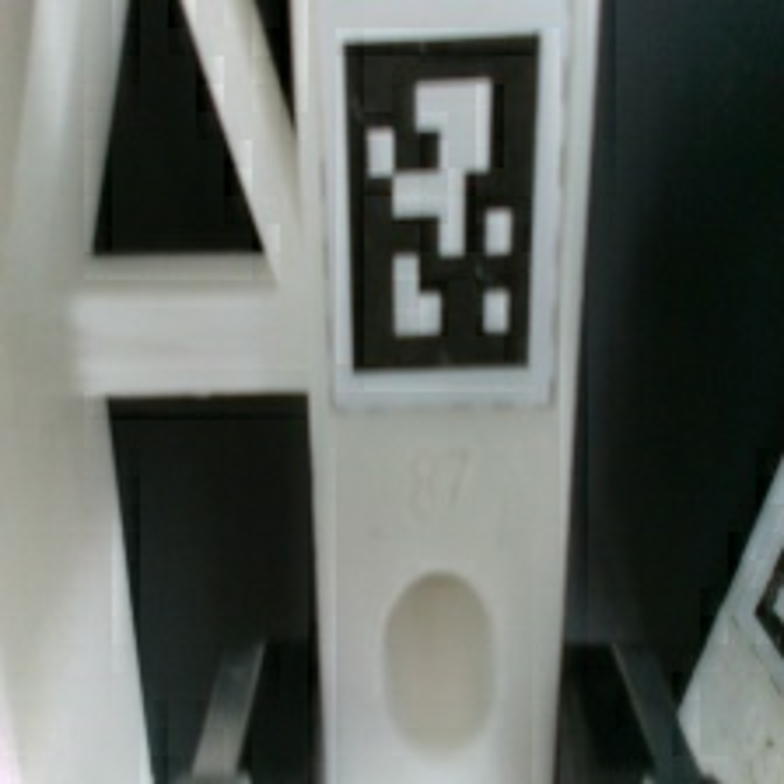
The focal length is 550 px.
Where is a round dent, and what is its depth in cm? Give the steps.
Position in the image: (439, 656)
Opposite edges: (386, 663), (491, 663)
Size in the image = 491 − 386 = 105 px
Actual size ≈ 1.2 cm
Distance from the camera = focal length × actual size / size in the image = 550 × 1.2 / 105 = 6.3 cm
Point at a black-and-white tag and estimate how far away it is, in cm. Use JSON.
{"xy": [446, 211], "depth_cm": 6.0}
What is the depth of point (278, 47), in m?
0.079
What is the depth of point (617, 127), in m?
0.085
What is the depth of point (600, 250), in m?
0.089
